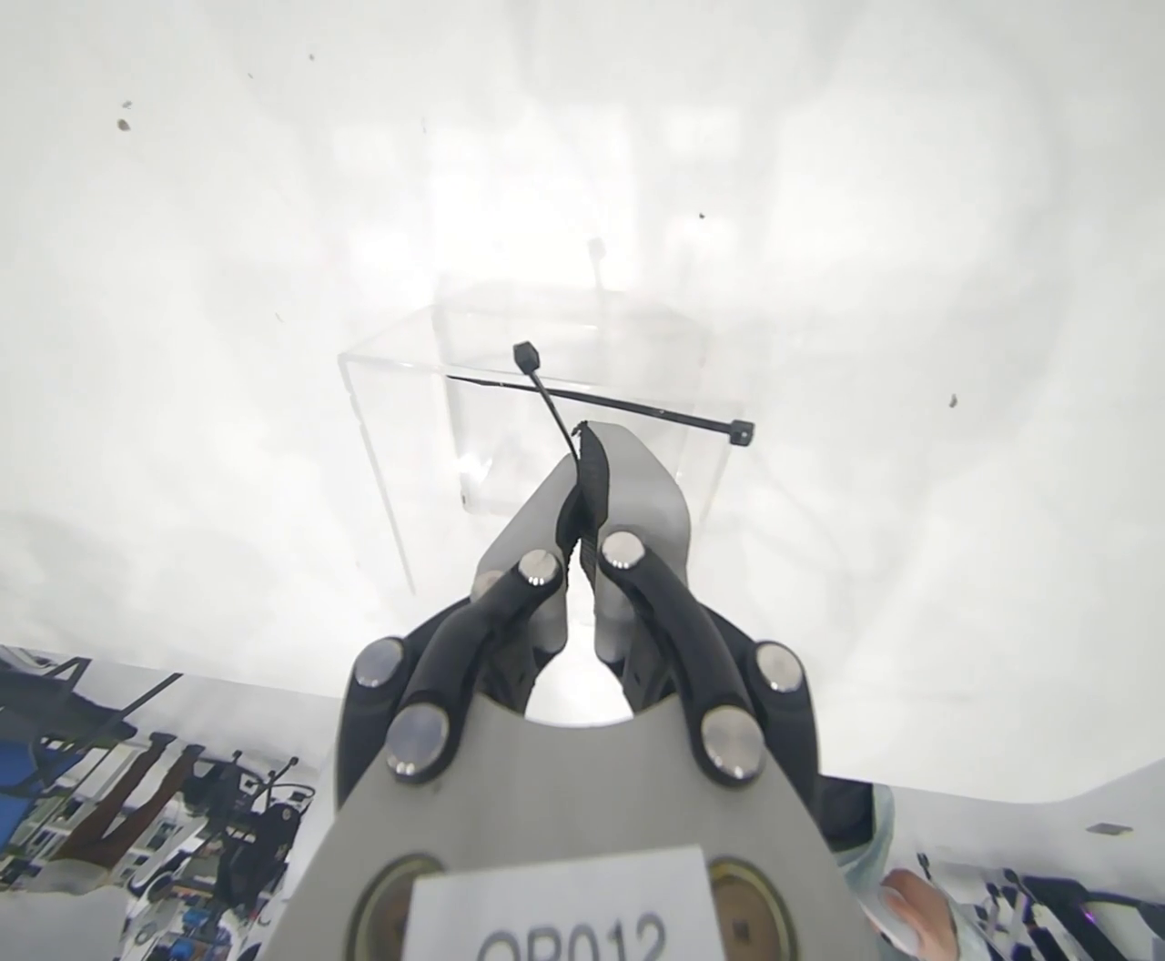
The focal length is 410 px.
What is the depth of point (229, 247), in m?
0.122
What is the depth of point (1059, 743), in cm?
21.9
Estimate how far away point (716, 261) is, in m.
0.110
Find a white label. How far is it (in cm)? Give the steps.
Position in the image: (644, 905)
Endpoints: (411, 903), (712, 903)
Apparent size = 712 - 411 = 301 px
Actual size: about 3.3 cm
Distance = focal length * actual size / apparent size = 410 * 3.3 / 301 = 4.5 cm
